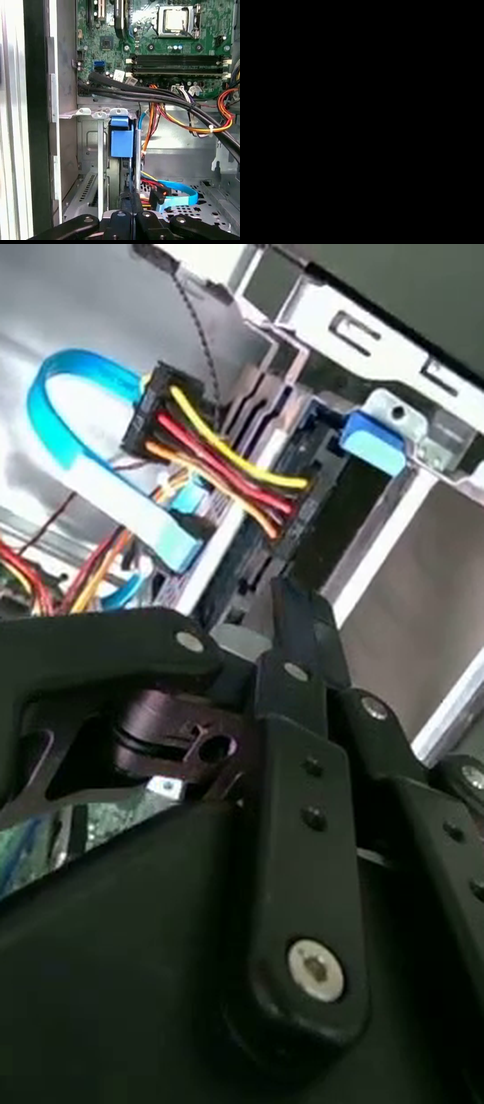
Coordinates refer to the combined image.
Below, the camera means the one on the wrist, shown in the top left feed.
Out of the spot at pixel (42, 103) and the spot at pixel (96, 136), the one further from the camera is the spot at pixel (96, 136).
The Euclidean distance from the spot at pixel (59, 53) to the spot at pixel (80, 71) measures 7 cm.
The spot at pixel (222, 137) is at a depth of 25 cm.
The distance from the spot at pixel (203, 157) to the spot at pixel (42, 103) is 29 cm.
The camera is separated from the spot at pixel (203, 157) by 35 cm.
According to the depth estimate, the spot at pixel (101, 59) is 32 cm from the camera.
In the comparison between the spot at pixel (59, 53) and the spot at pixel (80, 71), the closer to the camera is the spot at pixel (59, 53).
